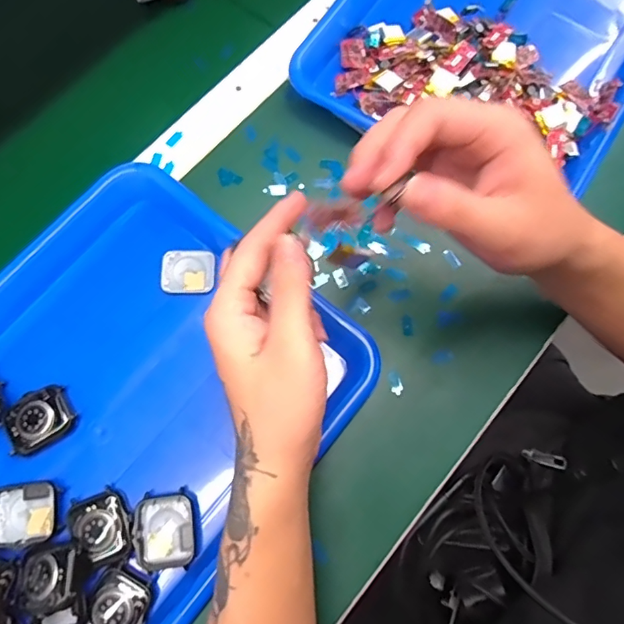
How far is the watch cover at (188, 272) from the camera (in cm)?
35.7
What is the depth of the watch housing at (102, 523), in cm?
30.7
